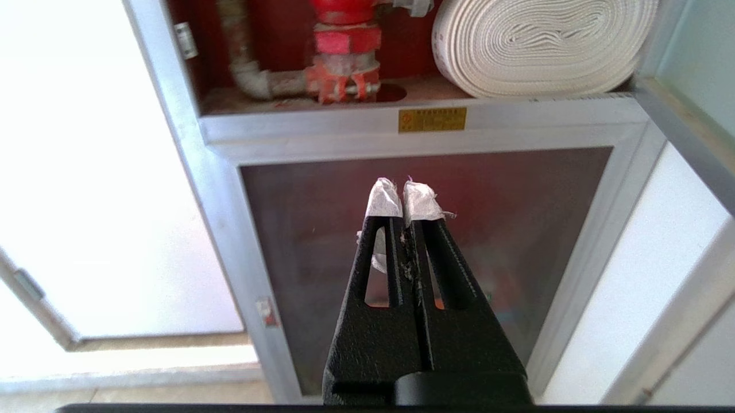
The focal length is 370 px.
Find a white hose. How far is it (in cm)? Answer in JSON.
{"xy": [519, 47], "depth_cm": 47.2}
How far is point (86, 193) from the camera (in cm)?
83.5
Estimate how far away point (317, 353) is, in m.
0.841
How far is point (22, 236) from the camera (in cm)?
91.5
